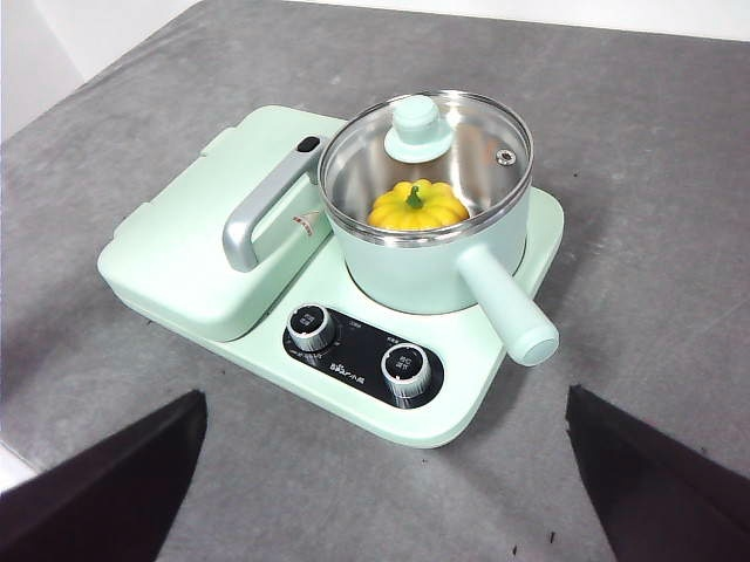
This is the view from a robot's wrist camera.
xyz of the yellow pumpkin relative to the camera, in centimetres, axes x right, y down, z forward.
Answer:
(2.5, -5.6, 39.6)
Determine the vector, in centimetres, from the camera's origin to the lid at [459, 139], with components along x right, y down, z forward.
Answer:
(5.4, -10.0, 37.8)
